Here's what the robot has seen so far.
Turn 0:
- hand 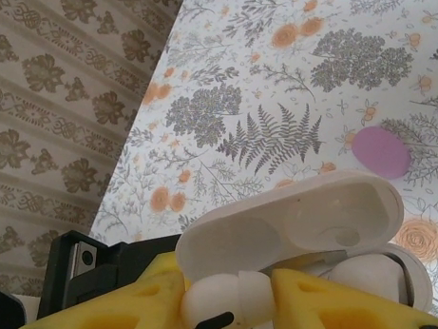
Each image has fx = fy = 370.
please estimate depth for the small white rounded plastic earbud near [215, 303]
0.085 meters
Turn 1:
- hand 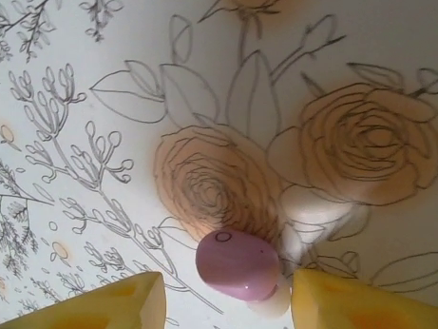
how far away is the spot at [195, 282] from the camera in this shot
0.121 meters
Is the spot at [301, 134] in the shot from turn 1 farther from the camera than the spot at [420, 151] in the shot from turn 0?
no
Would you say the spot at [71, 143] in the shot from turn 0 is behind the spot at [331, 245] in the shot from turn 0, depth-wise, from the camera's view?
yes
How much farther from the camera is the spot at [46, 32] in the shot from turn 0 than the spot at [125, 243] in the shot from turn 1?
0.490 meters
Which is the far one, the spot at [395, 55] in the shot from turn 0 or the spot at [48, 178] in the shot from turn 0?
the spot at [48, 178] in the shot from turn 0
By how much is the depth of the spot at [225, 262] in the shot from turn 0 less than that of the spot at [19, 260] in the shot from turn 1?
0.094 meters
